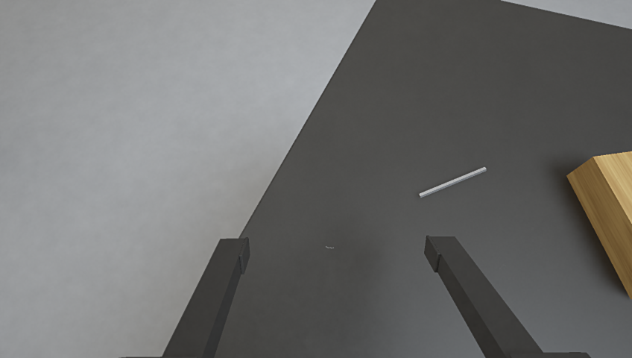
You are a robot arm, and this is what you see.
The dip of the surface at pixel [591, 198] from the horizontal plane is 90 deg.
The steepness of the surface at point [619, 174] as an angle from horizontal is 0 deg.
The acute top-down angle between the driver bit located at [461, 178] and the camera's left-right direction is 22 deg.
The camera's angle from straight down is 26 deg.
